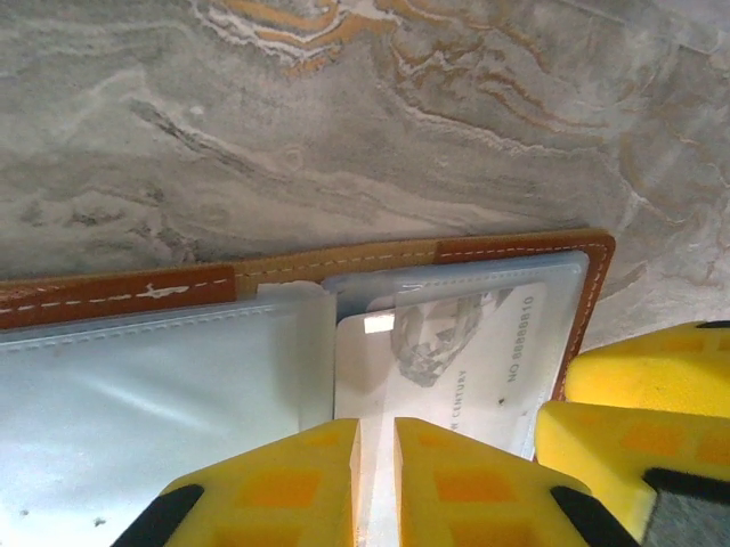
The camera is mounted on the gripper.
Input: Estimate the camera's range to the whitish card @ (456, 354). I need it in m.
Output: 0.111 m.
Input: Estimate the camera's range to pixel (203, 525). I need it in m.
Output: 0.055 m.
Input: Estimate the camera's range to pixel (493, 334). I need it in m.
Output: 0.115 m.
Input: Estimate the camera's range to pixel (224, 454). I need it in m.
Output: 0.090 m.
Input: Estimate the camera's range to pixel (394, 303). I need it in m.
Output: 0.096 m.
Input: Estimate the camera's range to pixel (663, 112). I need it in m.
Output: 0.117 m.
